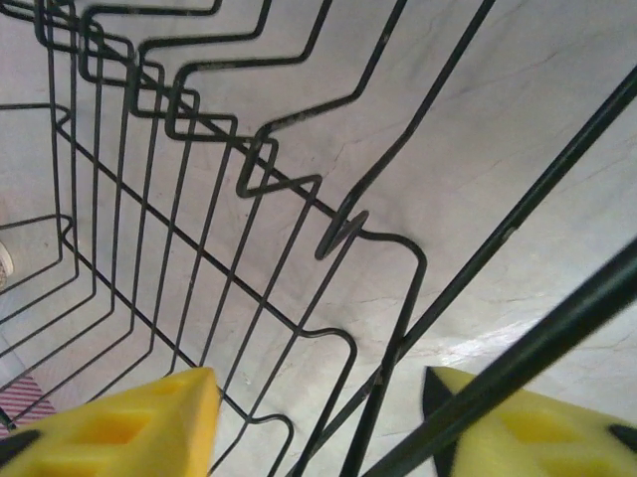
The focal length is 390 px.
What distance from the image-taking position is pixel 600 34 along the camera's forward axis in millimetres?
124

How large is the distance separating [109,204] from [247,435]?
0.23 m

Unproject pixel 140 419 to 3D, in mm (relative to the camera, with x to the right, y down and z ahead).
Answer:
(-31, 32, 70)

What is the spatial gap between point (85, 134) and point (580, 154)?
32.2cm

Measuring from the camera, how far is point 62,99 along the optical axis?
0.987 ft

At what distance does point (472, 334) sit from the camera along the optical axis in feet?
0.61

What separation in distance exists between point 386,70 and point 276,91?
59 mm

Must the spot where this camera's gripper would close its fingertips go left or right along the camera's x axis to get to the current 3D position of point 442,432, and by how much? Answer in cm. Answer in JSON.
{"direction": "right", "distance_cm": 2.1}

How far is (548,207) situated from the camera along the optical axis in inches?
5.88

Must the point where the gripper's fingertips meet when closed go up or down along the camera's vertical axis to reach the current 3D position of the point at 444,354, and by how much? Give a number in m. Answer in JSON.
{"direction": "down", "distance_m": 0.023}

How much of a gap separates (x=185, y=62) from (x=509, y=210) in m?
0.19

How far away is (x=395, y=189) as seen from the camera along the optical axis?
7.09 inches

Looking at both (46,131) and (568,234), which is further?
(46,131)

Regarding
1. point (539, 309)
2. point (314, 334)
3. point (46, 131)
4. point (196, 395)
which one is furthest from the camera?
point (46, 131)

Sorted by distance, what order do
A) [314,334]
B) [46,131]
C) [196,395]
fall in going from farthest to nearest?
[46,131] → [314,334] → [196,395]

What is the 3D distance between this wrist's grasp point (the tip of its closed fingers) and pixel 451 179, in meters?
0.11

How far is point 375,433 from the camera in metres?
0.25

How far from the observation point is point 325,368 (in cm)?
24.9

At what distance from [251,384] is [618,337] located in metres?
0.24

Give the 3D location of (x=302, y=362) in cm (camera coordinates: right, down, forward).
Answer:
(-0.8, 8.1, 26.0)

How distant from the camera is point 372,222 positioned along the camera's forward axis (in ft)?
0.63

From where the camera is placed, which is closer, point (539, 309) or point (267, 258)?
point (539, 309)

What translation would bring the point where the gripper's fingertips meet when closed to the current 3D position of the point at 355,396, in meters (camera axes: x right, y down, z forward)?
(0.024, 0.060, 0.145)

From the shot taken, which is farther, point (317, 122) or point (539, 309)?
point (317, 122)

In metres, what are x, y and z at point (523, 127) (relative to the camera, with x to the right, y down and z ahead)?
(0.078, -0.042, 0.144)

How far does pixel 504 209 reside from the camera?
0.16 m

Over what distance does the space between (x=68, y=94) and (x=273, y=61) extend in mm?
199
